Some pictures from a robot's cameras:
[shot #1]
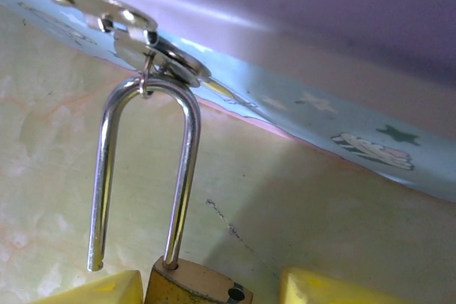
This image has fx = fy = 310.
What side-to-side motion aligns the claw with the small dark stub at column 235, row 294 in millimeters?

Right by 7 mm

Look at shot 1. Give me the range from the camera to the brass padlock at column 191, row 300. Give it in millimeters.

85 mm

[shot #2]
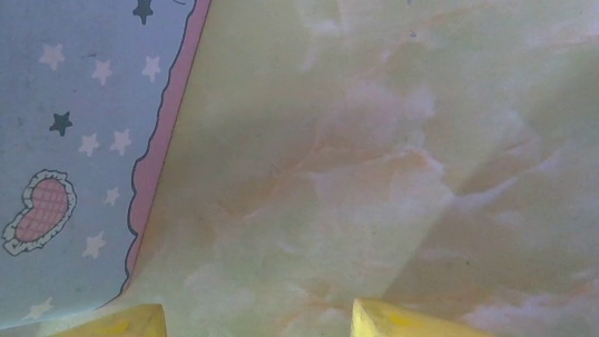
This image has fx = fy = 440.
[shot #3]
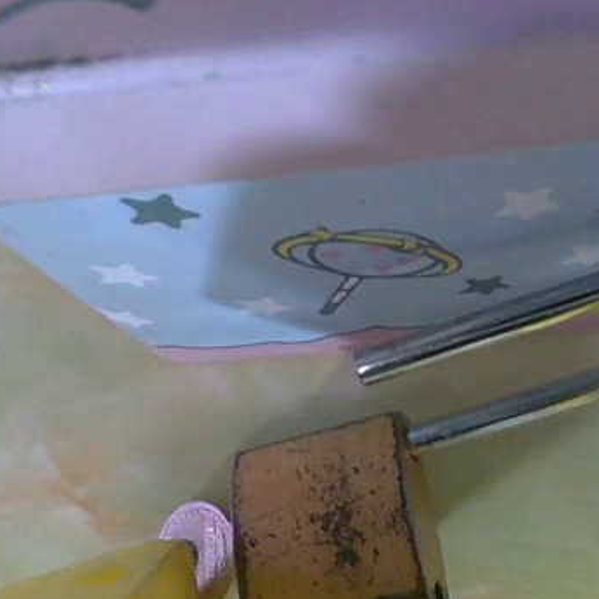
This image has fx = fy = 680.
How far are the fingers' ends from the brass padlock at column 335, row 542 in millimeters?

13 mm

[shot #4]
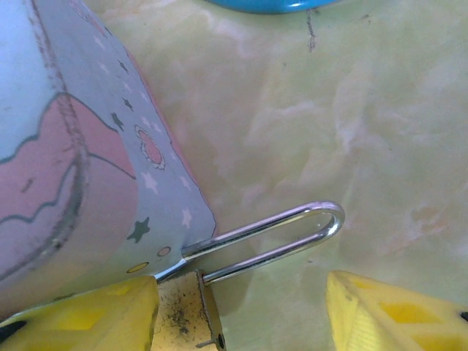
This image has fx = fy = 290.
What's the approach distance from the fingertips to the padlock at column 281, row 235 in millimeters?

19 mm

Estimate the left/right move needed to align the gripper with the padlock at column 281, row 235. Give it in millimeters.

Right by 16 mm

